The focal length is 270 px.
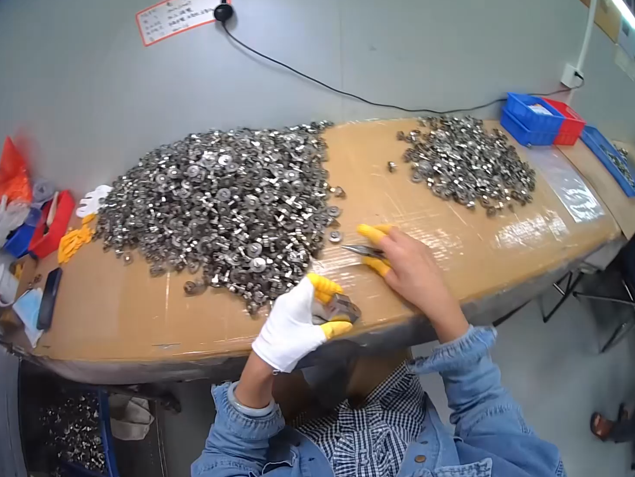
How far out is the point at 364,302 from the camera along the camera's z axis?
36.9 centimetres

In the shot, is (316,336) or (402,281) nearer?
(316,336)

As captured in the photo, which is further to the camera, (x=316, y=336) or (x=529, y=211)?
(x=529, y=211)

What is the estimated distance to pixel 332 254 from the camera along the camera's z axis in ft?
1.373

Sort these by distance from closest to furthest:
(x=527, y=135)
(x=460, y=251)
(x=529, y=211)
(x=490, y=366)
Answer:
(x=490, y=366)
(x=460, y=251)
(x=529, y=211)
(x=527, y=135)

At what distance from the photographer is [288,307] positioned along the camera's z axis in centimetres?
30.8

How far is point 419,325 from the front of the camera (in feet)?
1.249

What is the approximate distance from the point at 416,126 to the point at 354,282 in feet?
1.527

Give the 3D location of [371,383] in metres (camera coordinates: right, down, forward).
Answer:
(0.134, 0.364, 0.591)

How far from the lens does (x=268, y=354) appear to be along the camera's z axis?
29.1cm

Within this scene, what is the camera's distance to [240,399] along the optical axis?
30.2cm

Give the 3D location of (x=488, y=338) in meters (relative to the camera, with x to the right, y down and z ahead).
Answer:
(0.247, 0.143, 0.307)

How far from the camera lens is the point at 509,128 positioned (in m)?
0.600

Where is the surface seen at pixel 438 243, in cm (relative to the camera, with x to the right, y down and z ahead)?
(19.9, 0.7, 41.0)

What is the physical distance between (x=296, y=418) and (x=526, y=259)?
0.540m

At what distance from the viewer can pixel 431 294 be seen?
0.328 metres

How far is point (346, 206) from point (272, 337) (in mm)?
268

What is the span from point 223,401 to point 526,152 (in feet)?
3.032

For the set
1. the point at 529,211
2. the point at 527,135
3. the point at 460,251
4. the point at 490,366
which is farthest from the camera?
the point at 527,135

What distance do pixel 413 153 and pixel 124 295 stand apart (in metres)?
0.644

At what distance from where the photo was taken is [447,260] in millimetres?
389

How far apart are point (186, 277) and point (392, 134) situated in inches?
21.50

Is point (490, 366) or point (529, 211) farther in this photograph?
point (529, 211)
